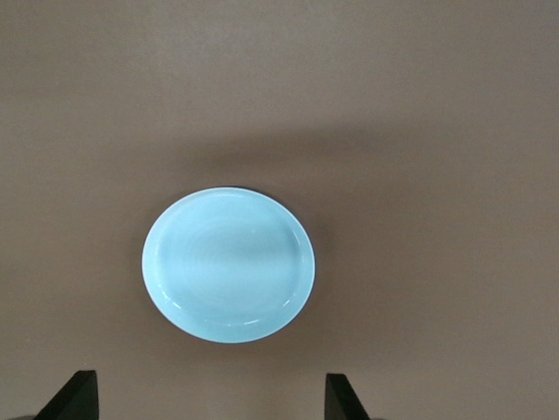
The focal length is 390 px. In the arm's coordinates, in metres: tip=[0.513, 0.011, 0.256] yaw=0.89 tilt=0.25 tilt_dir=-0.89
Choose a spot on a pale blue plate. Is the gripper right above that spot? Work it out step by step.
Pale blue plate: at (228, 256)
Spot straight below the gripper: (240, 210)
Offset right in the image ~ -0.013 m
Offset up in the image ~ -0.052 m
Image right, in the arm's axes = (cos(yaw), sin(yaw)) = (cos(0.89), sin(0.89)) = (0.629, 0.777)
Image up, in the arm's axes = (-sin(yaw), cos(yaw)) = (-0.777, 0.629)
Move = offset right * image right + offset up * image up = -0.013 * (0.629, 0.777) + (-0.052) * (-0.777, 0.629) = (0.032, -0.043) m
Goal = tip + move = (0.513, 0.011) + (0.032, -0.043) = (0.545, -0.032) m
Distance to move = sqrt(0.032**2 + (-0.043)**2) = 0.054 m
Lined up (within 0.02 m)? 0.054 >= 0.02, so no
